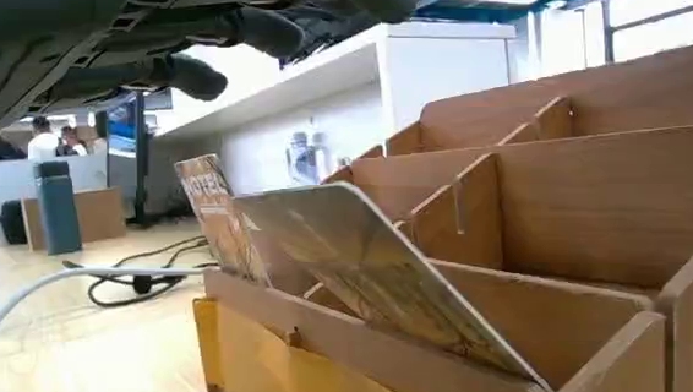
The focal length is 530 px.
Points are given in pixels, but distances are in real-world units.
What is the distance between the point at column 674, row 156 and the point at column 681, row 309, measured point to point?
About 0.078 m
What's the camera's distance to the point at column 649, row 273?
About 0.171 m
What's the depth to the point at column 222, row 331?
About 0.229 m
how far away is the point at column 486, row 244 from the camera in this shot
About 0.206 m
Depth of the point at column 615, row 303 from the viewer?
About 0.104 m
Judging from the image, how far is the point at column 661, row 154 from the point at column 615, row 303?
About 0.079 m
